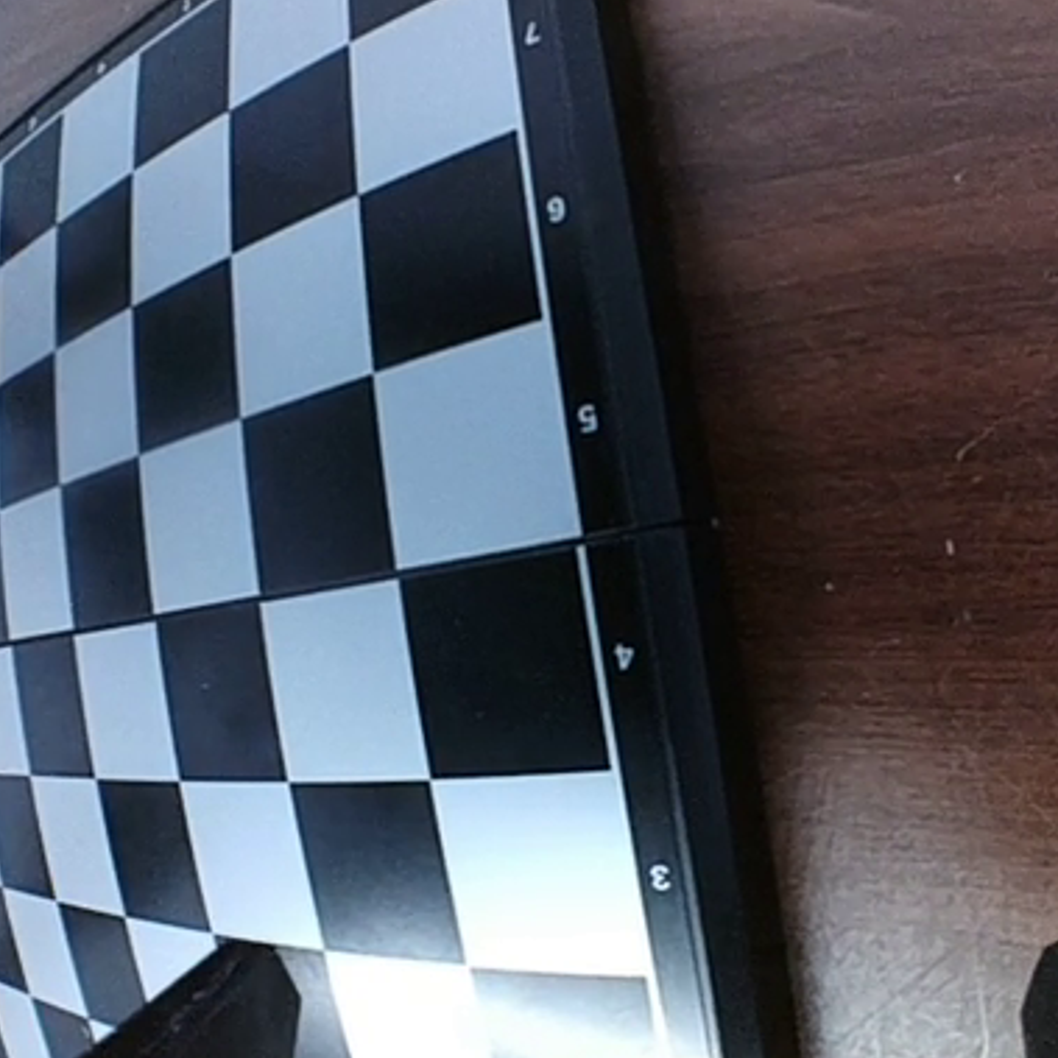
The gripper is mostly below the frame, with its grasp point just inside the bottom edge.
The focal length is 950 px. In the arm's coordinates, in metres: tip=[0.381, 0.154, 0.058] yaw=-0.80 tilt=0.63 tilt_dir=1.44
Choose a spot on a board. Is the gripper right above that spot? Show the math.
Board: at (291, 556)
Spot straight below the gripper: (764, 909)
Gap right in the picture ~ -0.080 m
Gap up in the picture ~ 0.051 m
Picture right, in the arm's axes = (cos(yaw), sin(yaw)) = (cos(-0.80), sin(-0.80)) = (0.697, -0.717)
Picture up, in the arm's axes = (-sin(yaw), cos(yaw)) = (0.717, 0.697)
Move = gap right * picture right + gap up * picture up = -0.080 * (0.697, -0.717) + 0.051 * (0.717, 0.697) = (-0.019, 0.093) m
Goal = tip + move = (0.381, 0.154) + (-0.019, 0.093) = (0.362, 0.247) m
Distance to move = sqrt((-0.019)**2 + 0.093**2) = 0.095 m
Lined up (within 0.02 m)? 0.095 >= 0.02, so no
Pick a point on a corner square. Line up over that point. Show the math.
Corner square: at (498, 632)
Spot straight below the gripper: (764, 909)
Gap right in the picture ~ -0.038 m
Gap up in the picture ~ 0.040 m
Picture right, in the arm's axes = (cos(yaw), sin(yaw)) = (cos(-0.80), sin(-0.80)) = (0.697, -0.717)
Picture up, in the arm's axes = (-sin(yaw), cos(yaw)) = (0.717, 0.697)
Move = gap right * picture right + gap up * picture up = -0.038 * (0.697, -0.717) + 0.040 * (0.717, 0.697) = (0.002, 0.055) m
Goal = tip + move = (0.381, 0.154) + (0.002, 0.055) = (0.383, 0.209) m
Distance to move = sqrt(0.002**2 + 0.055**2) = 0.055 m
Lined up before moving (within 0.02 m)? 0.055 >= 0.02, so no
